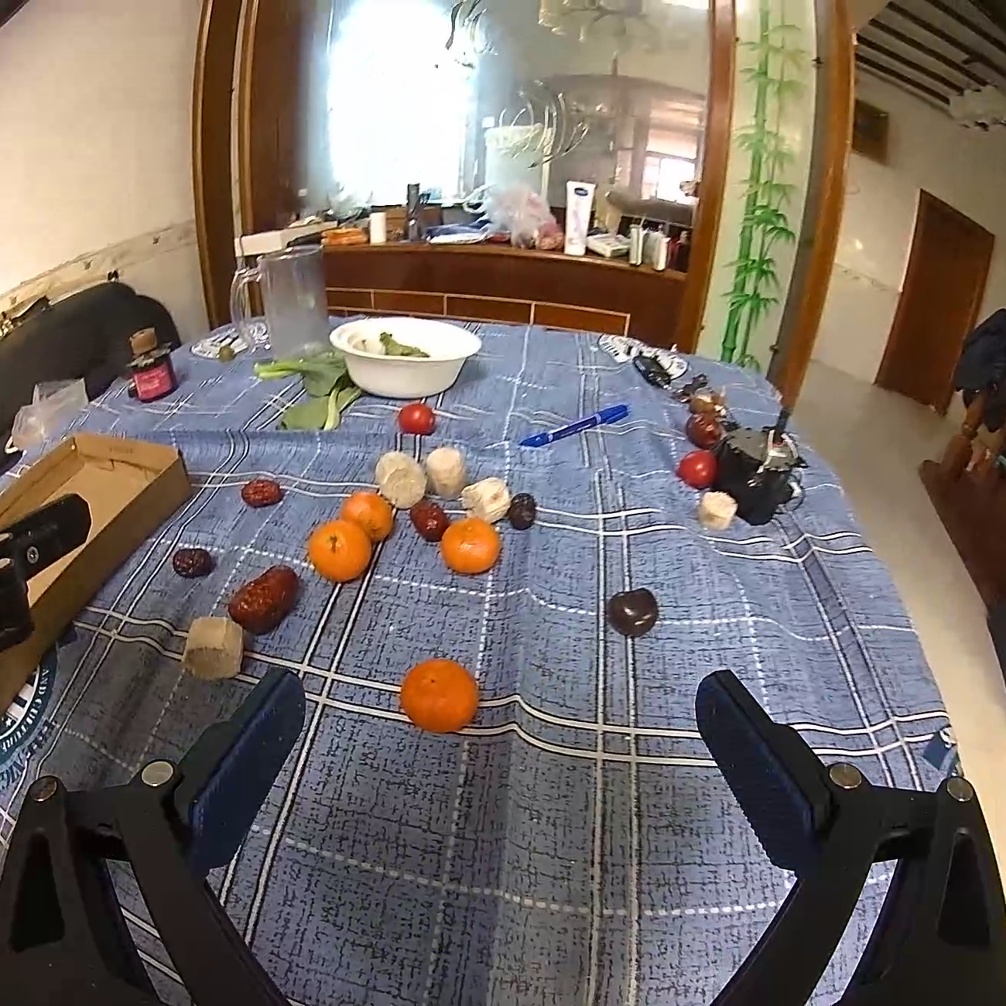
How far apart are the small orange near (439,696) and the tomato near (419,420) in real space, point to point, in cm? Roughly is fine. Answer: 26 cm
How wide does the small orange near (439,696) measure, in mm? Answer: 33 mm
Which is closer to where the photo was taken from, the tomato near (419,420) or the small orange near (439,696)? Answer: The small orange
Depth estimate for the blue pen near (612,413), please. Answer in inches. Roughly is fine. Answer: 17 in
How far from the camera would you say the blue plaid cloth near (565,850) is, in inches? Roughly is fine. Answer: 6 in
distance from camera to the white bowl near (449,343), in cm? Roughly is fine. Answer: 48 cm
